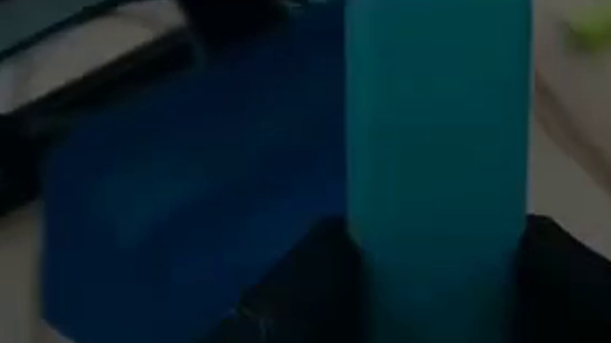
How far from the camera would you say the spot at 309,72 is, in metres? I'd estimate 0.338 metres.
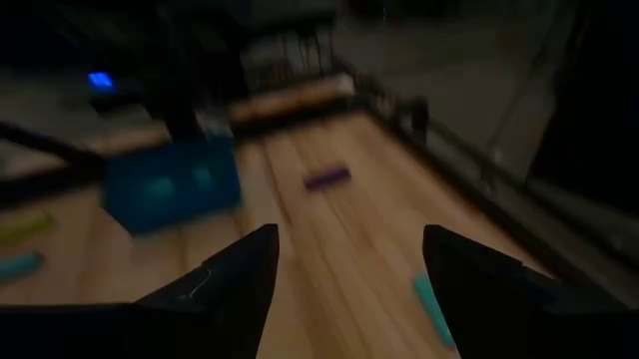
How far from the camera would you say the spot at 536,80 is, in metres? I'd estimate 2.571 metres.
